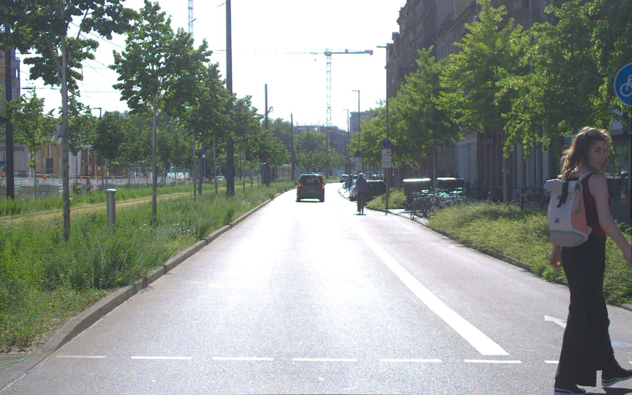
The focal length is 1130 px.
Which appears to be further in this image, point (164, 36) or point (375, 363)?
point (164, 36)

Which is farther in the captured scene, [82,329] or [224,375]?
[82,329]

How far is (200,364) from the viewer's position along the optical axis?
9225 millimetres

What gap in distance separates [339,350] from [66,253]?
6033 millimetres

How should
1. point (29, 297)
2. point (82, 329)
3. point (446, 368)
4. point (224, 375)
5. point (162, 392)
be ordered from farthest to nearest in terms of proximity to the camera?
point (29, 297) → point (82, 329) → point (446, 368) → point (224, 375) → point (162, 392)

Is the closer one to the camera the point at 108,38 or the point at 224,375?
the point at 224,375

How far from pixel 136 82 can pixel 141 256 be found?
38.7 feet

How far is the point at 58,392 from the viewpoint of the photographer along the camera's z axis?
8.01 metres

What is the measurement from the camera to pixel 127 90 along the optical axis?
2662 cm

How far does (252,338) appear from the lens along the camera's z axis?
11.0 m

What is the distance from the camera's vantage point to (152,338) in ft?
35.2

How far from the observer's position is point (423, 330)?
1156 centimetres

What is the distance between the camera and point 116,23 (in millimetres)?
16348

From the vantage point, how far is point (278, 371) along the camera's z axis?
29.7ft

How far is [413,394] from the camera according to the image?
8129 mm

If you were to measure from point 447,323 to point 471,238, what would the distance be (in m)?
16.1

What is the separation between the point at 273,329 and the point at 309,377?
2776 mm

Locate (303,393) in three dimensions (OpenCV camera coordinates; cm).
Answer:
(-7, 144, 816)

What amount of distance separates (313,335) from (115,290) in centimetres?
388

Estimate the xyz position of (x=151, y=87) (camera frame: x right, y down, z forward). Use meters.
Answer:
(-3.86, -2.51, 26.79)

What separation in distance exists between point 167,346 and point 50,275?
11.3ft

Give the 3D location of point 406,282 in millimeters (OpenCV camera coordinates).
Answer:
(1411, 1351, 17240)

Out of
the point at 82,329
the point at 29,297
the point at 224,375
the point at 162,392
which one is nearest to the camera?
the point at 162,392
